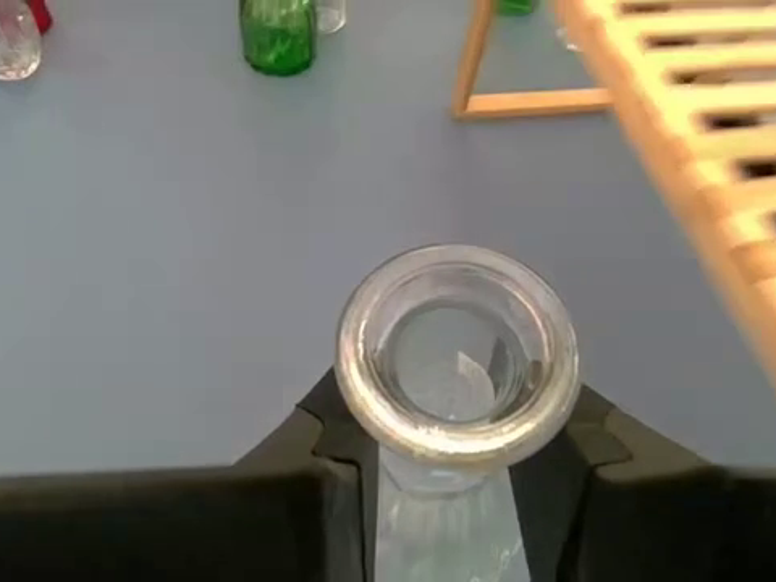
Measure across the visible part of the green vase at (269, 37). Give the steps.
Real size ≈ 6.1 cm
Opposite edges: (243, 37), (316, 37)
Size in pixels = 316 - 243 = 73 px
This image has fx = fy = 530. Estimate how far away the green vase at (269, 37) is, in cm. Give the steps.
Distance = focal length * real size / size in pixels = 530 * 6.1 / 73 = 44.3 cm
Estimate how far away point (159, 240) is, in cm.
35.8
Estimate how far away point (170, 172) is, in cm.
39.1
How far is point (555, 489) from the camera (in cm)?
7.4
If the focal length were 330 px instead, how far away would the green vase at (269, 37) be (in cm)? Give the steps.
Distance = focal length * real size / size in pixels = 330 * 6.1 / 73 = 27.6 cm
